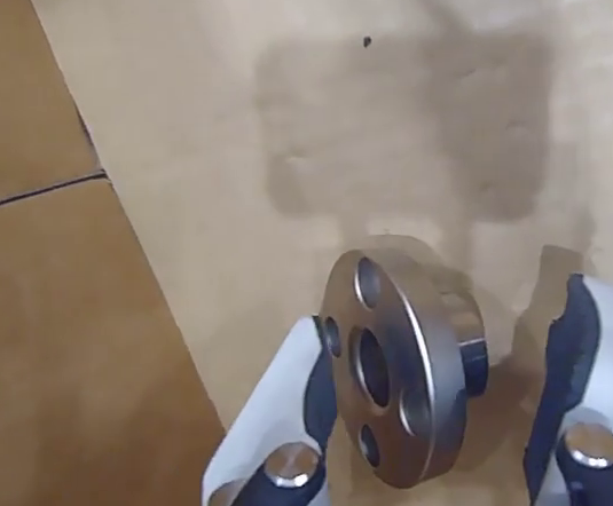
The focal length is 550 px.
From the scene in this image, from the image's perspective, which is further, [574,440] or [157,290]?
[157,290]

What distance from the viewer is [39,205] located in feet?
0.473

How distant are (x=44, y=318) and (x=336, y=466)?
0.300 feet

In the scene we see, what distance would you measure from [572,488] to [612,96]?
83 mm

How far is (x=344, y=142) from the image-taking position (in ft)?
0.447

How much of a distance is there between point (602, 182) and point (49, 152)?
0.132 metres

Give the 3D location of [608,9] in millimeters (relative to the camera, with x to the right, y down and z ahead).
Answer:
(60, -50, 106)

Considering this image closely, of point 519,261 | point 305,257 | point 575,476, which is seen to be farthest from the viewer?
point 305,257

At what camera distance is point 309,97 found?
136mm

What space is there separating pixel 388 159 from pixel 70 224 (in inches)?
3.17

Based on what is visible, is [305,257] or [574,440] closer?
[574,440]

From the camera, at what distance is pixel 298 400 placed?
9.7 centimetres

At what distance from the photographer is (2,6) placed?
148 mm

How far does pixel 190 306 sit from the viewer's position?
6.70 inches

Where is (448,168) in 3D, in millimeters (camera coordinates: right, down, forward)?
(32, -20, 129)

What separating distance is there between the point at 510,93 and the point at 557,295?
4.9 cm

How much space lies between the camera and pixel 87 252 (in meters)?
0.153

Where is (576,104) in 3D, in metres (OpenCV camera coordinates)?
(0.057, -0.033, 0.114)

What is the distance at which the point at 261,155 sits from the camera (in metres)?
0.146

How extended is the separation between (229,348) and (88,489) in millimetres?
53

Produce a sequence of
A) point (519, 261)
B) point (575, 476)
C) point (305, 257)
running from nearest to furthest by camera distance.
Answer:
point (575, 476), point (519, 261), point (305, 257)

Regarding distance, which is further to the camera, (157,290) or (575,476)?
(157,290)

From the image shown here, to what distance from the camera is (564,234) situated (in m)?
0.123
